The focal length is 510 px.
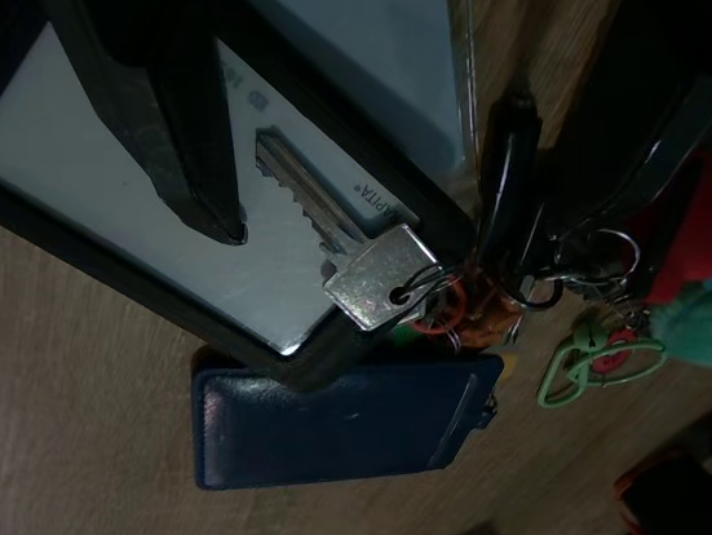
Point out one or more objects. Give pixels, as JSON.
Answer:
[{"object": "clear card holder", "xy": [135, 194]}]

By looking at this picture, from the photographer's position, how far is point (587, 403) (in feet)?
0.90

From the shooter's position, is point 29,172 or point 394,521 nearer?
point 29,172

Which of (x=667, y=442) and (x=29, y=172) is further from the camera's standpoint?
(x=667, y=442)

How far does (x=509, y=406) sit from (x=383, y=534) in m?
0.12

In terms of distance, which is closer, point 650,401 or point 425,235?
point 425,235

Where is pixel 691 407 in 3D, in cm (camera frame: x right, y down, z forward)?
(20.8, 8.7, 31.3)

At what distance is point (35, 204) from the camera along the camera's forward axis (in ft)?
0.38

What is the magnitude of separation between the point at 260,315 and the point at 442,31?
0.08 meters

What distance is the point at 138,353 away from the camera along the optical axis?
0.543 feet

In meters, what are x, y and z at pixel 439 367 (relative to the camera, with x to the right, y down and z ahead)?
(0.032, 0.038, 0.194)

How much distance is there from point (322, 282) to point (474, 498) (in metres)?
0.23

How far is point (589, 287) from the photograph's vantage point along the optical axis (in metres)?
0.17

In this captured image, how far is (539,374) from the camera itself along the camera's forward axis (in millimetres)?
243

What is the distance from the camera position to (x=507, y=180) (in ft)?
0.48

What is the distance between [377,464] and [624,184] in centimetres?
17.9

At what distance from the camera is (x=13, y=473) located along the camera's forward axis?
0.18 metres

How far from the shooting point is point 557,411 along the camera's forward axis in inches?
10.66
